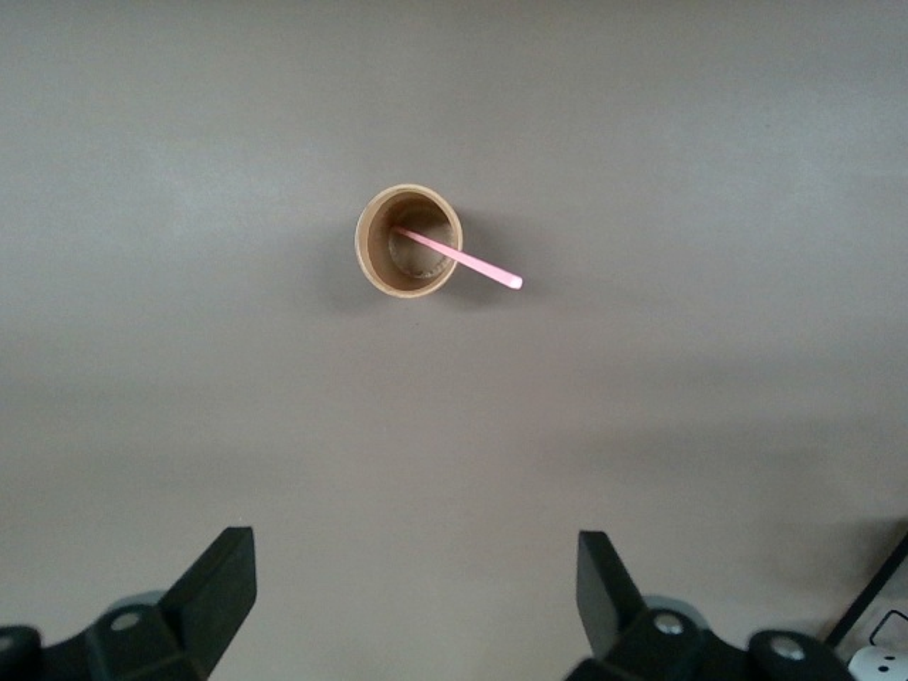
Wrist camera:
Q: Which way is the tan cup from the fingertips, left or right, and how far (m)?
A: left 0.024 m
Q: Give me the in-plane correction for aiming the gripper at the pale-pink chopstick. Measure in m.
A: right 0.025 m / up 0.089 m
Q: I need the approach-axis distance from the fingertips to the tan cup. Measure in m.
A: 0.379 m
Q: I need the approach-axis distance from the fingertips to the pale-pink chopstick. Measure in m.
A: 0.230 m
